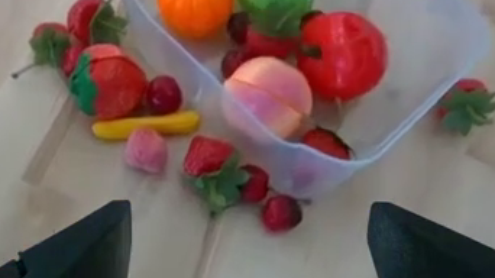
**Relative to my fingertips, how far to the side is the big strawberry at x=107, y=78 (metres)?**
left: 0.071 metres

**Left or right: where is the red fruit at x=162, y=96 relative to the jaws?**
left

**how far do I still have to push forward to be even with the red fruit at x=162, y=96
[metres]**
0.192 metres

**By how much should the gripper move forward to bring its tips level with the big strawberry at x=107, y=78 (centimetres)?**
17.4 centimetres

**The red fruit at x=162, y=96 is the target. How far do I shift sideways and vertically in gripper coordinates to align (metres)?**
left: 0.040 metres, down: 0.021 metres

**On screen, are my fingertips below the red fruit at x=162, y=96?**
yes

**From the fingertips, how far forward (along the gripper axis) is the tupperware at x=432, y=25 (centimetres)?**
28.1 centimetres

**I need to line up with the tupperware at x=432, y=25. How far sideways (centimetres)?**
right: 16.4 centimetres

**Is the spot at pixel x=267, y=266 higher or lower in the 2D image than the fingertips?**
lower

